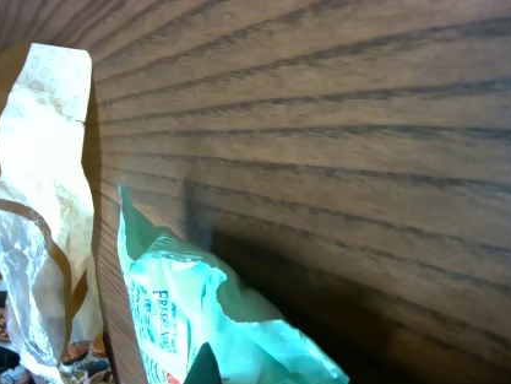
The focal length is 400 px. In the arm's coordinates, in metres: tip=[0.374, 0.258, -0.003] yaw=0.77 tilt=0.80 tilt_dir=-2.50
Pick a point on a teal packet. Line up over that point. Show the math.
Teal packet: pixel (194, 307)
Spot straight below the gripper: (293, 347)
Gap right in the picture: about -0.009 m
Gap up in the picture: about 0.016 m
Picture right, in the arm's axes = (cos(yaw), sin(yaw)) = (cos(0.77), sin(0.77)) = (0.718, 0.696)
Picture up, in the arm's axes = (-sin(yaw), cos(yaw)) = (-0.696, 0.718)
Move = gap right * picture right + gap up * picture up = -0.009 * (0.718, 0.696) + 0.016 * (-0.696, 0.718) = (-0.018, 0.005) m
Target = tip + move = (0.374, 0.258) + (-0.018, 0.005) = (0.356, 0.263) m
Distance to move = sqrt((-0.018)^2 + 0.005^2) = 0.019 m
Lined up before the move (within 0.02 m)? 0.019 < 0.02, so yes
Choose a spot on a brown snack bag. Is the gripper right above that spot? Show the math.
Brown snack bag: pixel (20, 85)
Spot straight below the gripper: (293, 347)
Gap right in the picture: about -0.147 m
Gap up in the picture: about 0.062 m
Picture right, in the arm's axes = (cos(yaw), sin(yaw)) = (cos(0.77), sin(0.77)) = (0.718, 0.696)
Picture up, in the arm's axes = (-sin(yaw), cos(yaw)) = (-0.696, 0.718)
Move = gap right * picture right + gap up * picture up = -0.147 * (0.718, 0.696) + 0.062 * (-0.696, 0.718) = (-0.149, -0.058) m
Target = tip + move = (0.374, 0.258) + (-0.149, -0.058) = (0.225, 0.200) m
Distance to move = sqrt((-0.149)^2 + (-0.058)^2) = 0.160 m
Lined up (within 0.02 m)? 0.160 >= 0.02, so no
